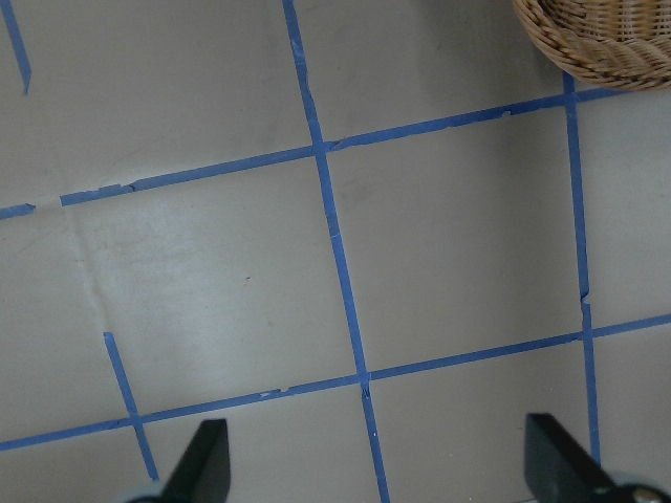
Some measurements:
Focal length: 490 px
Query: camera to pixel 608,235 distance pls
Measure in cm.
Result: roughly 47.8 cm
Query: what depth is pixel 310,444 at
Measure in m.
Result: roughly 0.525 m
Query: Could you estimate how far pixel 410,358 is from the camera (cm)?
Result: roughly 50.4 cm
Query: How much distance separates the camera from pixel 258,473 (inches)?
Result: roughly 21.0 in
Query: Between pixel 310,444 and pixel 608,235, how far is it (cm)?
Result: roughly 37.4 cm
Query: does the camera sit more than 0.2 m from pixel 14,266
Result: yes
